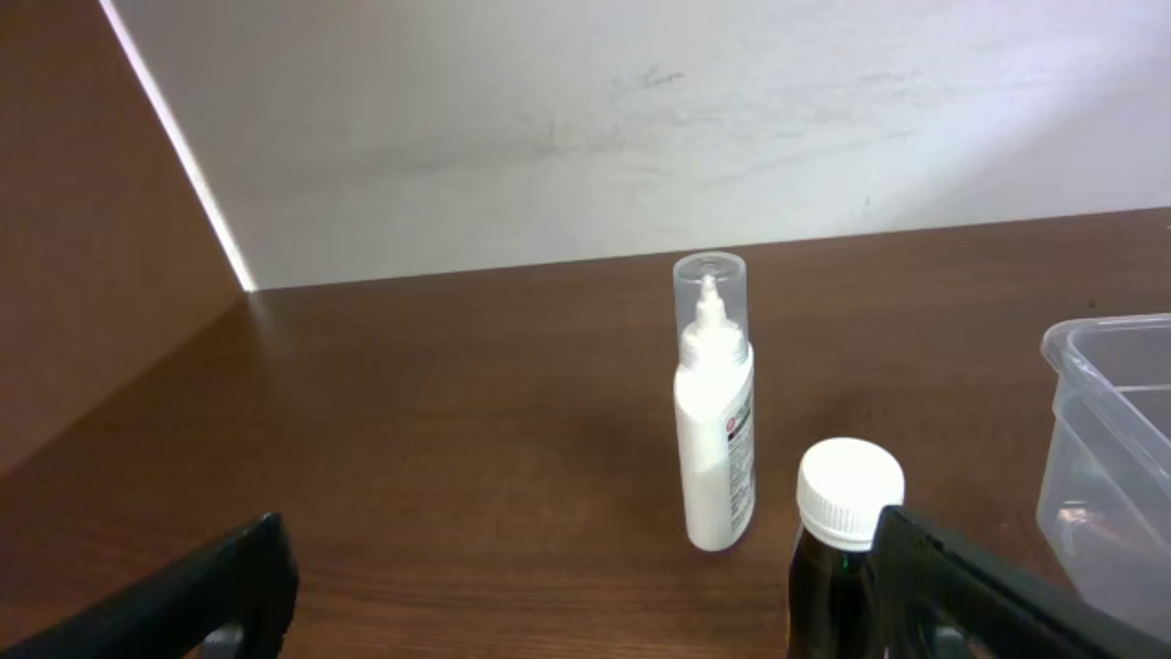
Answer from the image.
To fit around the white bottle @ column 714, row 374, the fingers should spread 3.3 centimeters.
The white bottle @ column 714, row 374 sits 24.5 centimeters from the camera.
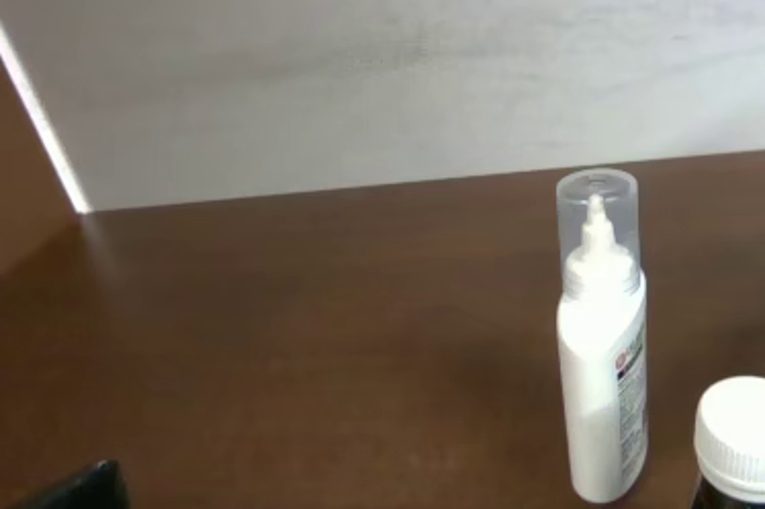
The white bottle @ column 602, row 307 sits 24.5 centimeters from the camera.
